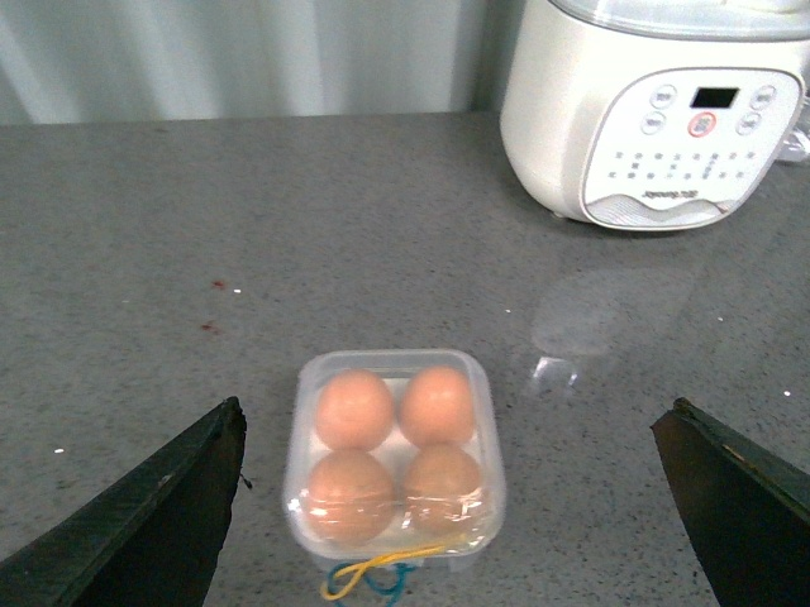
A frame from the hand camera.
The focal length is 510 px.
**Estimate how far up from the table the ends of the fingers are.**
17.4 centimetres

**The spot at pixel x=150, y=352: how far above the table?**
0.0 centimetres

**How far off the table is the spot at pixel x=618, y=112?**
11.8 centimetres

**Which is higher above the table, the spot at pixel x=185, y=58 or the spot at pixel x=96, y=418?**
the spot at pixel x=185, y=58

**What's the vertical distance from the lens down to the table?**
26.1 centimetres

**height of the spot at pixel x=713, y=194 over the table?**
5.4 centimetres

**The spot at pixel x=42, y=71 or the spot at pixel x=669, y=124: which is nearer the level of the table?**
the spot at pixel x=42, y=71

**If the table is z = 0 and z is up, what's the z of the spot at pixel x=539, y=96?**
10.2 centimetres

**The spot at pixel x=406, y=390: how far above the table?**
5.2 centimetres

